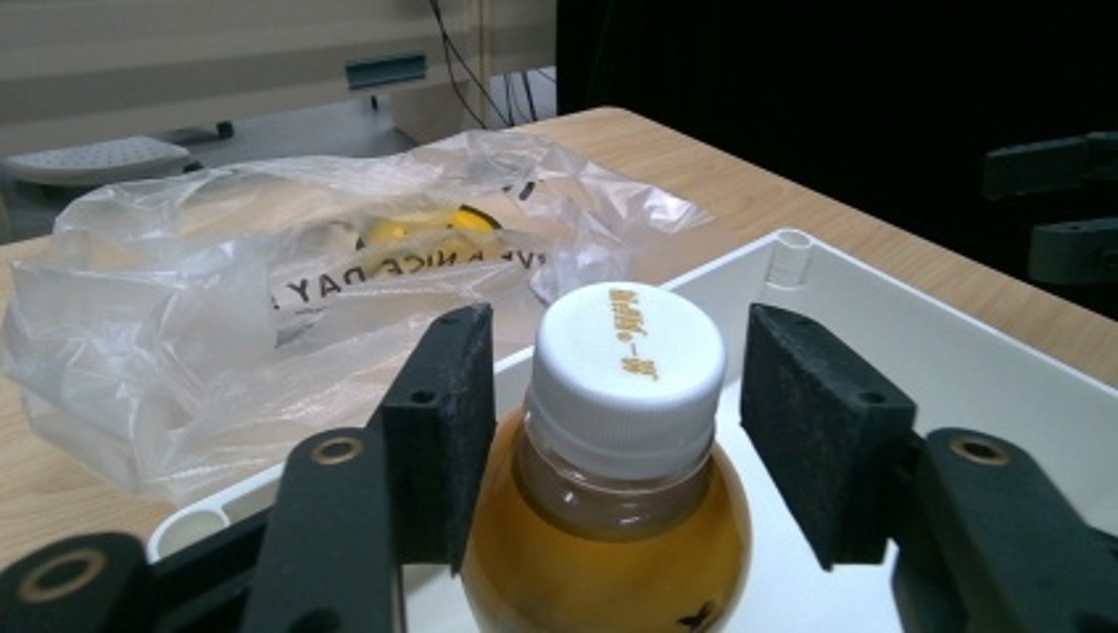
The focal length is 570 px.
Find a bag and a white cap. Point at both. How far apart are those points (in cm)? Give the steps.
Bag: at (235, 291), depth ≈ 25.6 cm
White cap: at (631, 349), depth ≈ 8.6 cm
Offset across the image ≈ 15.7 cm
Depth offset = 25.6 - 8.6 = 17.0 cm
Total distance = √(offset across the image² + depth offset²) = √(15.7² + 17.0²) = 23.1 cm
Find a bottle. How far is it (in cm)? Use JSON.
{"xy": [607, 549], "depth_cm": 8.8}
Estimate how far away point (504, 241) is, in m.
0.37
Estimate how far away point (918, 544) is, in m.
0.07
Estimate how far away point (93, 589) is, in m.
0.05
